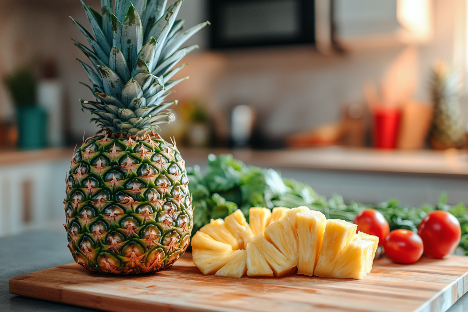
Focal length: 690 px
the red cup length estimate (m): 0.11
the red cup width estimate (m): 0.07
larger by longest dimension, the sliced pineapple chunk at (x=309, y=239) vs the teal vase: teal vase
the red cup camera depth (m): 1.86
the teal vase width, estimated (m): 0.09
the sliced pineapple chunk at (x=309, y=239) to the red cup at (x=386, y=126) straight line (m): 1.12
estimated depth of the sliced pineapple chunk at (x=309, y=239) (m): 0.79
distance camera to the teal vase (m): 2.21
